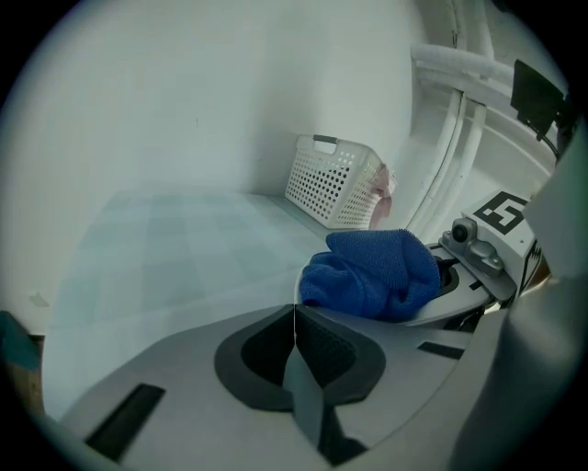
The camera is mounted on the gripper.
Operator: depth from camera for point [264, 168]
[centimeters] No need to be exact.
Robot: Maybe 40 cm.
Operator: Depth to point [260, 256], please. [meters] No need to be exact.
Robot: It's about 0.19 m away.
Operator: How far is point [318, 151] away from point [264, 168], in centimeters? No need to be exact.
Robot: Around 17 cm, point to point.
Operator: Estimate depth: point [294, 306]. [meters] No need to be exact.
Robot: 0.10 m, roughly.
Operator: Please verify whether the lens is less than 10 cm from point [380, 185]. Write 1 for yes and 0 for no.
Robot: 0
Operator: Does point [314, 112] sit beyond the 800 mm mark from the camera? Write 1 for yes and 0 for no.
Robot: 0
